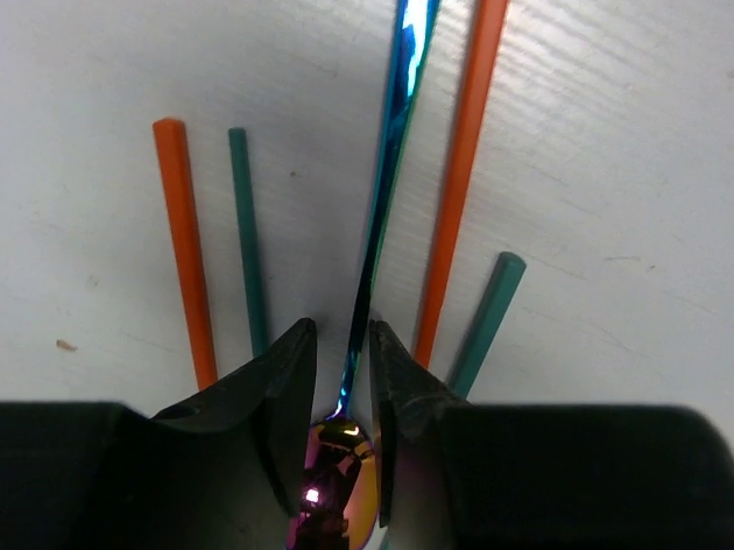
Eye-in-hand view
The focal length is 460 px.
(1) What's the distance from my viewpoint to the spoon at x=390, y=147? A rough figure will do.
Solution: ~125 mm
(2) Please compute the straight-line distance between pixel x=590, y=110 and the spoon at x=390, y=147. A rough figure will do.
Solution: ~53 mm
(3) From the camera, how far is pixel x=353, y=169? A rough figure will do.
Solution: ~128 mm
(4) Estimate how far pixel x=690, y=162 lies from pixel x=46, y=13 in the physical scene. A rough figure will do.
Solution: ~174 mm
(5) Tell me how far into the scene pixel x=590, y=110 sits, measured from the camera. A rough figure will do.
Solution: ~122 mm
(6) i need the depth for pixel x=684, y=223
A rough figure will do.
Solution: ~135 mm
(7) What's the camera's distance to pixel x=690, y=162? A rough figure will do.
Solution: ~127 mm
